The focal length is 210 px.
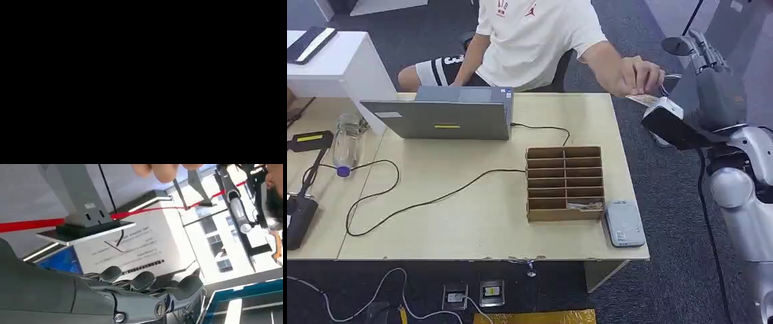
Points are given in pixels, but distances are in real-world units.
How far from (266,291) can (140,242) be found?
9.794 feet

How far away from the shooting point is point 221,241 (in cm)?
571.6

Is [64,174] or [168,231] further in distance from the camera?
[168,231]

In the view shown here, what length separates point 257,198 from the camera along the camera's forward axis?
1.732m

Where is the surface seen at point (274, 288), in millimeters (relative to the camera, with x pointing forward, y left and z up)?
(3781, -2315, -772)

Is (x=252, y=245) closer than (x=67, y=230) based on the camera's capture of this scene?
No

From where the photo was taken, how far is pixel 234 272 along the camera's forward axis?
5.646m

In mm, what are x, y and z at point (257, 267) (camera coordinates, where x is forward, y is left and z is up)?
(5434, -2906, -580)

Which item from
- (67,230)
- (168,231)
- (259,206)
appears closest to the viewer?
(67,230)

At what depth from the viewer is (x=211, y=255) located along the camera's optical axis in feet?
19.120

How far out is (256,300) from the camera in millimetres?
3935

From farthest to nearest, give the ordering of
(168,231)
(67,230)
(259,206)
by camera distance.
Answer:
1. (168,231)
2. (259,206)
3. (67,230)

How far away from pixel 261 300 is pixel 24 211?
14.348 ft

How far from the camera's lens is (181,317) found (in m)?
3.045

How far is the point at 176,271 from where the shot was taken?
210.89 inches

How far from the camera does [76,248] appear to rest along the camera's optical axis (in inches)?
256.31

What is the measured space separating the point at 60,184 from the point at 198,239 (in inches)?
203.66

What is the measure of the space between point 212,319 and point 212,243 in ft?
7.740

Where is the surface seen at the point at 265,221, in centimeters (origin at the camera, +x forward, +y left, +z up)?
(171.5, -99.2, 18.4)

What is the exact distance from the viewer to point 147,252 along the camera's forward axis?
18.309 ft

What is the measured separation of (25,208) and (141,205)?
298.8 cm

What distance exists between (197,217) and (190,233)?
0.488 m
